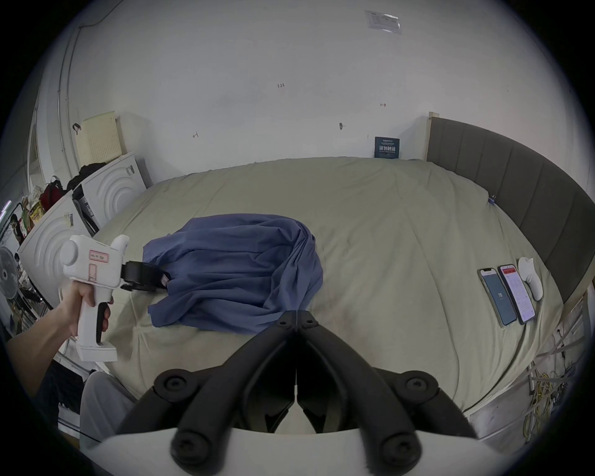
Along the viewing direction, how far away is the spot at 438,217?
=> About 38.6 centimetres.
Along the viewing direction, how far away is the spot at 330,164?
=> About 78.6 centimetres.
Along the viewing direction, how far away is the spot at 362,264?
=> About 30.6 centimetres.
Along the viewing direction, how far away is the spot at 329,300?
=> About 25.8 centimetres.
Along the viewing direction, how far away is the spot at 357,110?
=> About 83.7 centimetres.
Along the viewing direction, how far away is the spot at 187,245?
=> About 32.5 centimetres.
